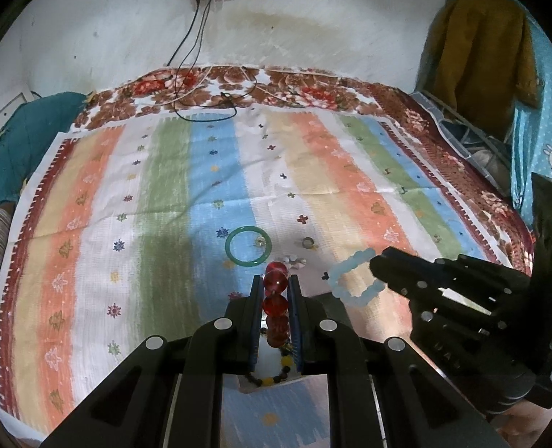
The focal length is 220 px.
**Question:** How far does point <418, 73> lie from the point of view of this shot? Give it in m.
**Answer:** 0.886

**Question:** Range to point <244, 131>? Give it in m.
**Answer:** 0.557

**Question:** How far does the camera sit from point <246, 275>? Give it in m.
**Answer:** 0.320

**Question:** Depth of point <102, 271> from the viewer? Give it in m.
**Answer:** 0.269

